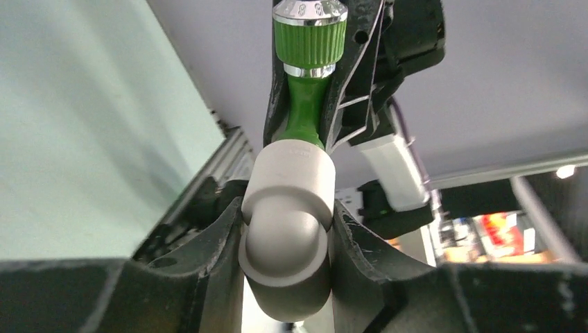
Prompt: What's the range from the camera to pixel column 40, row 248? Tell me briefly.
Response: Its depth is about 14.3 inches.

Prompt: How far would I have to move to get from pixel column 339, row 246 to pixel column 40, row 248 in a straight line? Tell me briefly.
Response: Best guess: 16.9 inches.

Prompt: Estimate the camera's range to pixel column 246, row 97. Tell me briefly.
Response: It's roughly 31.2 inches from the lens.

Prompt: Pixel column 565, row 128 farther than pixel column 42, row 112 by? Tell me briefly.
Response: Roughly 10.6 inches farther from the camera.

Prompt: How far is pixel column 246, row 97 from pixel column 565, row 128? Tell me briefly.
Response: Straight line: 29.8 inches.

